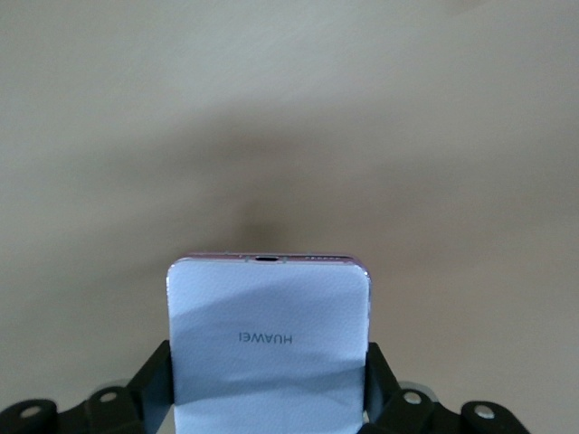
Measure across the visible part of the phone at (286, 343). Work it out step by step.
Physical size ≈ 7.3 cm
Endpoints: (171, 343), (367, 343)
Apparent size = 367 - 171 = 196 px
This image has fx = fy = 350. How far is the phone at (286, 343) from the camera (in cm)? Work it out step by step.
Distance from the camera = focal length · physical size / apparent size = 350 · 7.3 / 196 = 13.0 cm
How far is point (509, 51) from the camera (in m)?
0.22
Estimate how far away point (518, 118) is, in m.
0.23
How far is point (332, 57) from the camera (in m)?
0.21
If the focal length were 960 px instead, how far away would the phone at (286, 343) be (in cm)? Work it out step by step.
Distance from the camera = focal length · physical size / apparent size = 960 · 7.3 / 196 = 35.8 cm
